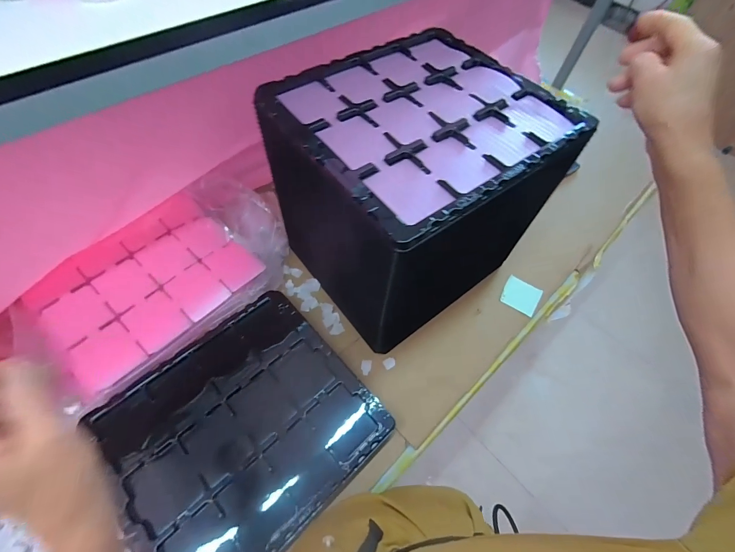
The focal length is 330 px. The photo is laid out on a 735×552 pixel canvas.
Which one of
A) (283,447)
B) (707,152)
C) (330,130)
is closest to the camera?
(707,152)

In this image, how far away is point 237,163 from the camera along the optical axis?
762 millimetres

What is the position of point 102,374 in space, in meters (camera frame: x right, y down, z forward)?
(-0.412, 0.153, 0.521)

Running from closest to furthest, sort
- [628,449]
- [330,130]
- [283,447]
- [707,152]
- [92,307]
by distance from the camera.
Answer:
[707,152] → [330,130] → [283,447] → [92,307] → [628,449]

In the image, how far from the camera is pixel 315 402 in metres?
0.552

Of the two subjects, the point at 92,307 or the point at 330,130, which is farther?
the point at 92,307

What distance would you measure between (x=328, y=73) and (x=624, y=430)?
4.895 feet

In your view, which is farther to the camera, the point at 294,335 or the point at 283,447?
the point at 294,335

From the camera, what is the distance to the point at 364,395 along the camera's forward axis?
55.7cm

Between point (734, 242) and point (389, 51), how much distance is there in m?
0.517

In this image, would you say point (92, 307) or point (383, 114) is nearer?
point (383, 114)

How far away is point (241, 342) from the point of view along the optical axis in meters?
0.595

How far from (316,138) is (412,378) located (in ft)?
1.473

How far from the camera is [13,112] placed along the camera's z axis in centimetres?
29.7

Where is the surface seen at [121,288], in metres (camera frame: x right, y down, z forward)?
(-0.441, 0.023, 0.600)

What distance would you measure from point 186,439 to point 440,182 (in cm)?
52.5

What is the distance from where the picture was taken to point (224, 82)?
0.655 meters

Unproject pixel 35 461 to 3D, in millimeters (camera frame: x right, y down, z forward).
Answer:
(-221, 123, 222)

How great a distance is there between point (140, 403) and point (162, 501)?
0.150 metres

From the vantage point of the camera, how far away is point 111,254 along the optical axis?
628 millimetres

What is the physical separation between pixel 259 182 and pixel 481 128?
21.97 inches

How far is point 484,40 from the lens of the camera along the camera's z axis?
90.1cm

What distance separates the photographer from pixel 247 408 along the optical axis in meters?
0.544
